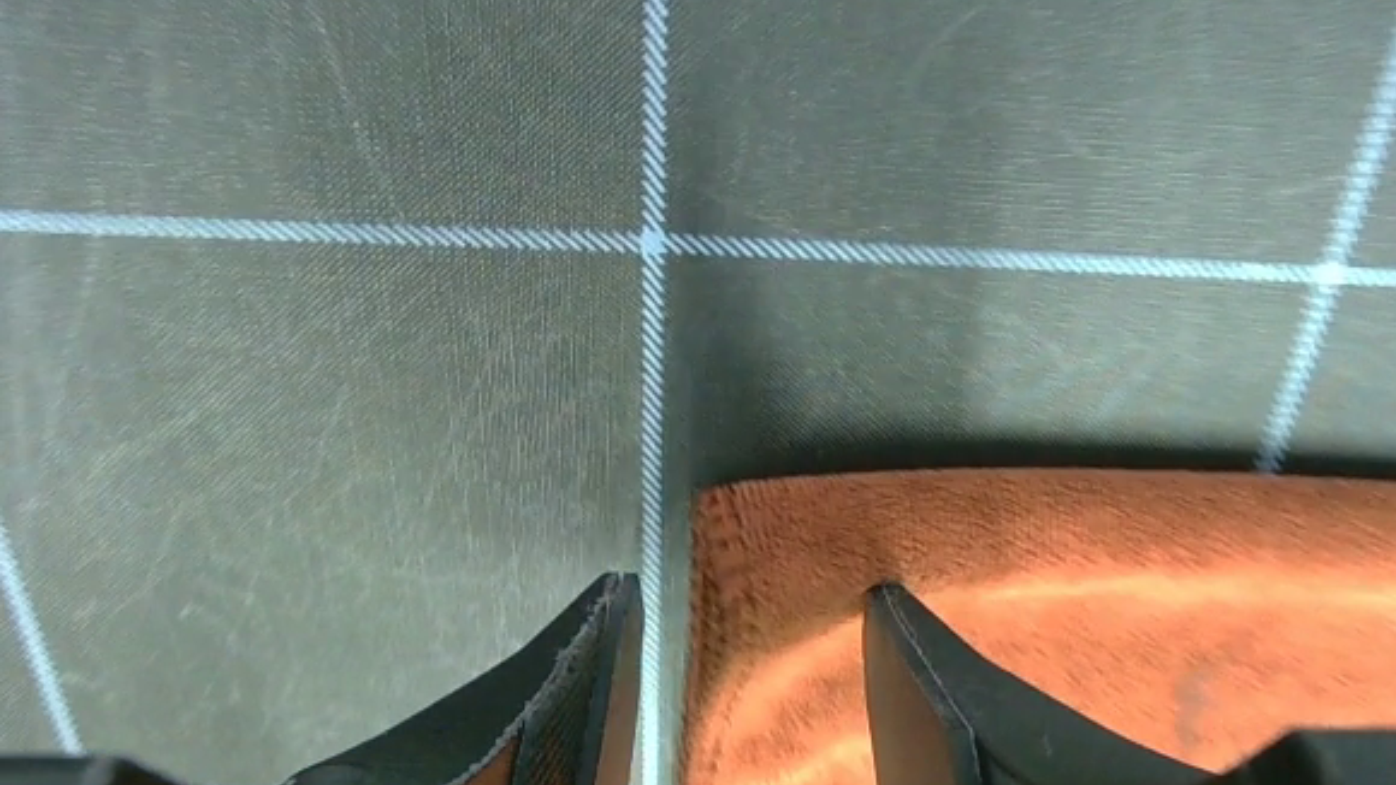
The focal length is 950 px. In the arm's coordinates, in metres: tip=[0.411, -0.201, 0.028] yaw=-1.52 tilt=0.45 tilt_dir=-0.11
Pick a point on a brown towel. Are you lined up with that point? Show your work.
Brown towel: pixel (1211, 612)
Where the gripper would land: (748, 576)
Error right in the image ≈ 0.082 m
Error up in the image ≈ -0.012 m
Image right, in the arm's axes = (cos(yaw), sin(yaw)) = (cos(-1.52), sin(-1.52)) = (0.051, -0.999)
Image up, in the arm's axes = (-sin(yaw), cos(yaw)) = (0.999, 0.051)
Move = error right × image right + error up × image up = 0.082 × (0.051, -0.999) + (-0.012) × (0.999, 0.051) = (-0.008, -0.083) m
New position = tip + move = (0.411, -0.201) + (-0.008, -0.083) = (0.403, -0.284) m
Length of the move = √((-0.008)² + (-0.083)²) = 0.083 m
Lined up (within 0.02 m)? 0.083 ≥ 0.02, so no
